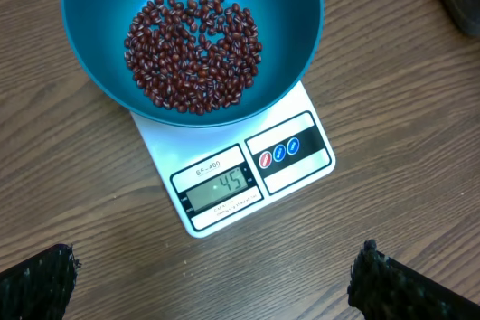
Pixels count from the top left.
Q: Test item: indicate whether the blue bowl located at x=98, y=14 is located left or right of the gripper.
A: left
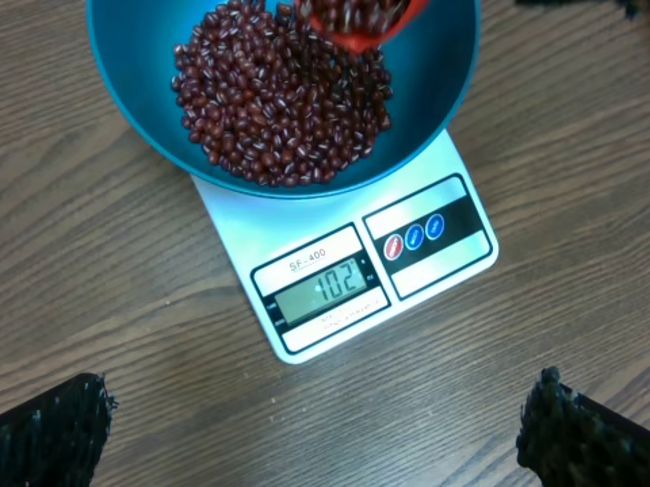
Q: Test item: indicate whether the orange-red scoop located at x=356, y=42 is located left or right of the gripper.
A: right
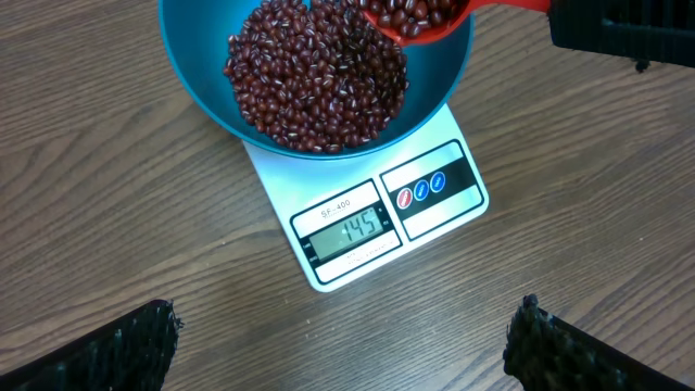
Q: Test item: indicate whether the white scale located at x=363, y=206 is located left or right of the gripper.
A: right
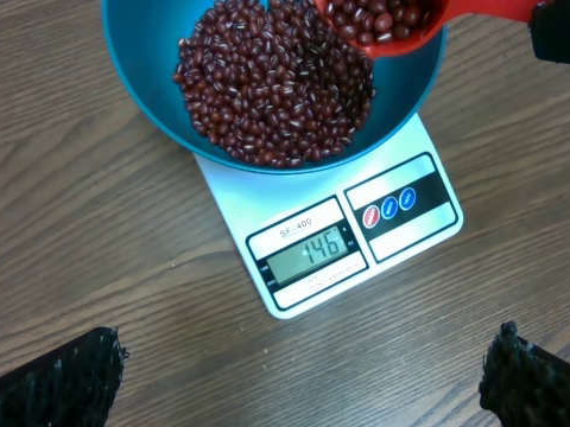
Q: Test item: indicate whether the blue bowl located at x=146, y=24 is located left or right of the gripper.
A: left
